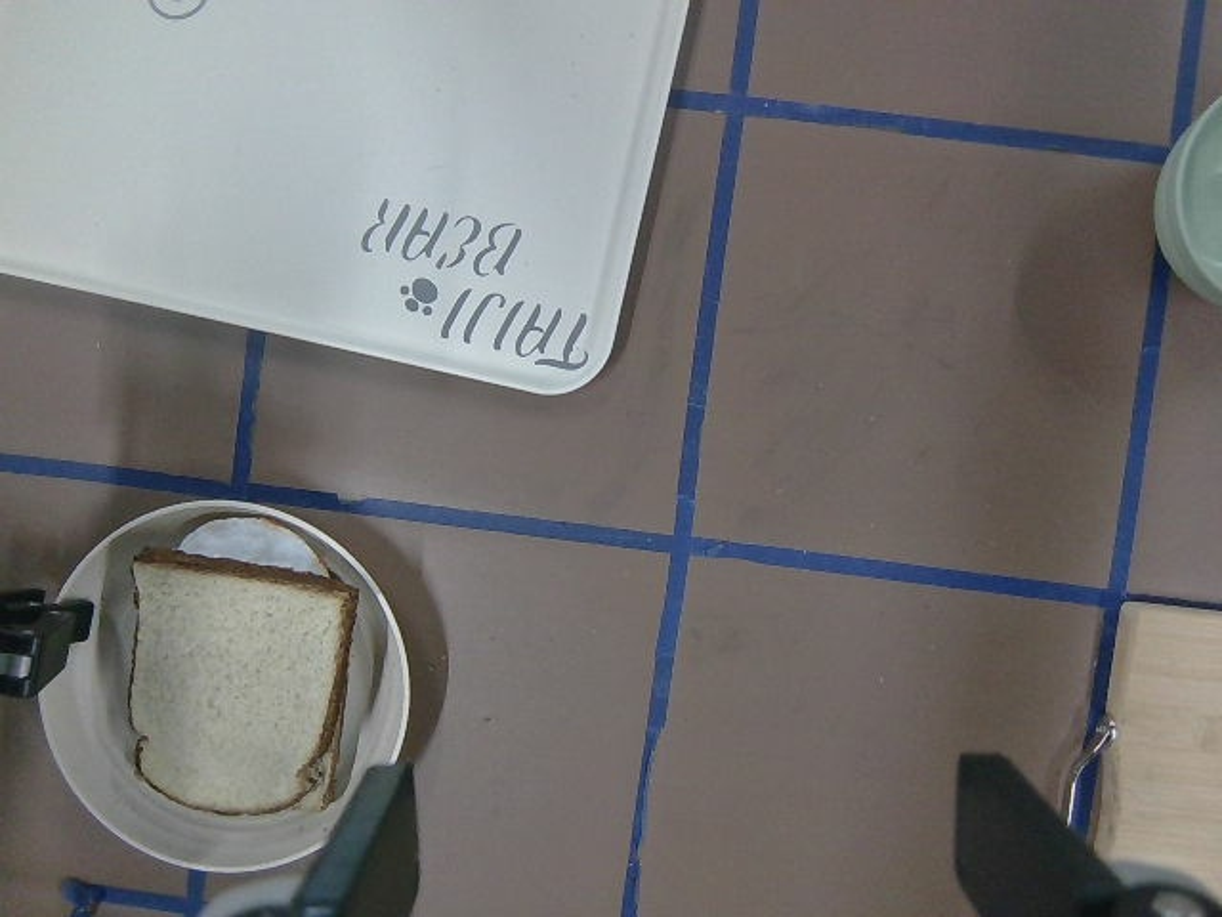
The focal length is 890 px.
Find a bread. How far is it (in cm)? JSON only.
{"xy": [239, 654], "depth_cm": 44.8}
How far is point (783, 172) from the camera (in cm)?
47.6
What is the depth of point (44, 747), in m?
0.502
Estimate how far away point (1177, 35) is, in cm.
46.7
